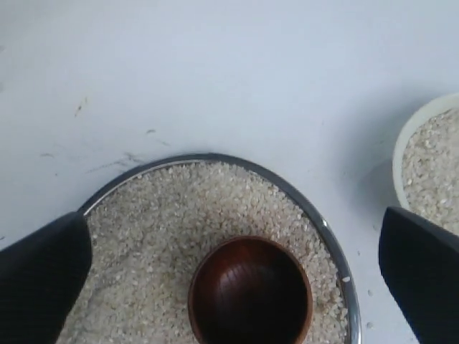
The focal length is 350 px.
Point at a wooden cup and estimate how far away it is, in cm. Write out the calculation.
Location: (249, 290)
Endpoints: (189, 289), (310, 289)
Size in the image = 310 - 189 = 121 px
Real size ~ 7.4 cm
Depth = focal length * real size / size in the image = 350 * 7.4 / 121 = 21.4 cm
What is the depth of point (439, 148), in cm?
24.4
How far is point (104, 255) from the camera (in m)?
0.267
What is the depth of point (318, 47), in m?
0.348
